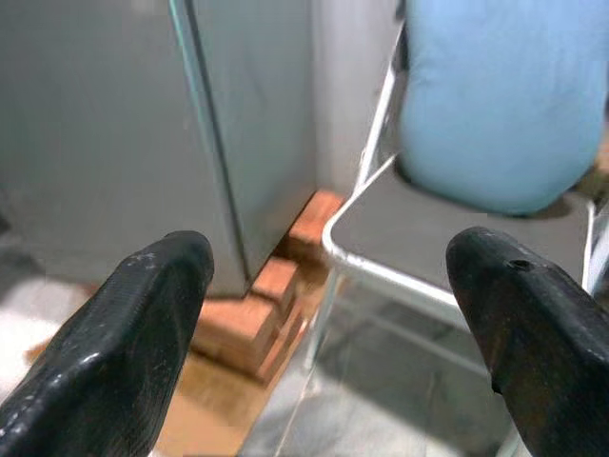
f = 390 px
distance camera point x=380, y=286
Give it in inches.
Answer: around 23.0 in
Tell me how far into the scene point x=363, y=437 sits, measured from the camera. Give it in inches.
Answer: around 31.7 in
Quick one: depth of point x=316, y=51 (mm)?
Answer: around 885 mm
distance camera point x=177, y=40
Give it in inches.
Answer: around 19.7 in
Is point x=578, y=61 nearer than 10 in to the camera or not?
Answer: nope
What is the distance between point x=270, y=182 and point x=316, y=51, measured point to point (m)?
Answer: around 0.326 m
